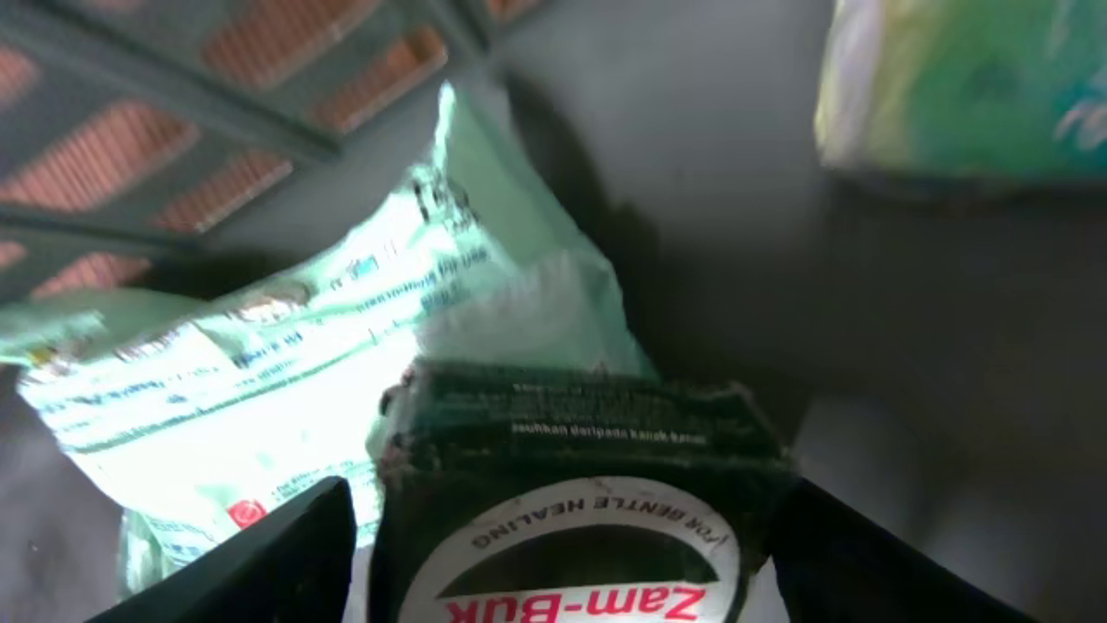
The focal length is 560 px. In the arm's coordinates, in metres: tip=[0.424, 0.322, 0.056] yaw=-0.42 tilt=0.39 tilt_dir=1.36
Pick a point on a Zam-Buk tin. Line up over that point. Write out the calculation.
Zam-Buk tin: at (569, 433)
Where the gripper would land: (552, 511)
Error right in the picture ≈ 0.005 m
Error up in the picture ≈ 0.019 m
Picture right, in the arm's axes = (cos(yaw), sin(yaw)) = (cos(-0.42), sin(-0.42)) = (0.913, -0.408)
Picture up, in the arm's axes = (-sin(yaw), cos(yaw)) = (0.408, 0.913)
Move = error right × picture right + error up × picture up = 0.005 × (0.913, -0.408) + 0.019 × (0.408, 0.913) = (0.012, 0.015) m
Target = tip + move = (0.424, 0.322) + (0.012, 0.015) = (0.436, 0.337) m
Distance to move = √(0.012² + 0.015²) = 0.019 m
Lined up before moving (within 0.02 m)? 0.019 < 0.02, so yes
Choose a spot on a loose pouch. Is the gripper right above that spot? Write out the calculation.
Loose pouch: at (208, 379)
Where the gripper would land: (552, 511)
Error right in the picture ≈ -0.057 m
Error up in the picture ≈ 0.022 m
Picture right, in the arm's axes = (cos(yaw), sin(yaw)) = (cos(-0.42), sin(-0.42)) = (0.913, -0.408)
Picture up, in the arm's axes = (-sin(yaw), cos(yaw)) = (0.408, 0.913)
Move = error right × picture right + error up × picture up = -0.057 × (0.913, -0.408) + 0.022 × (0.408, 0.913) = (-0.043, 0.043) m
Target = tip + move = (0.424, 0.322) + (-0.043, 0.043) = (0.381, 0.365) m
Distance to move = √((-0.043)² + 0.043²) = 0.061 m
Lined up (within 0.02 m)? 0.061 ≥ 0.02, so no
